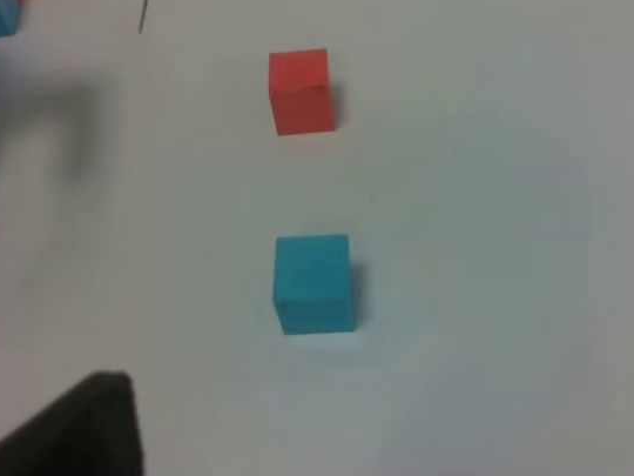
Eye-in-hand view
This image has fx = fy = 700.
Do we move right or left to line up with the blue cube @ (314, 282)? left
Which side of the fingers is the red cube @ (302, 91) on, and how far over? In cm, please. 4 cm left, approximately.
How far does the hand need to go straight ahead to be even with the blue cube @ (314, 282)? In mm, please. Something like 229 mm.
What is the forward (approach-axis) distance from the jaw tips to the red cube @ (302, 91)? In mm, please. 352 mm more.
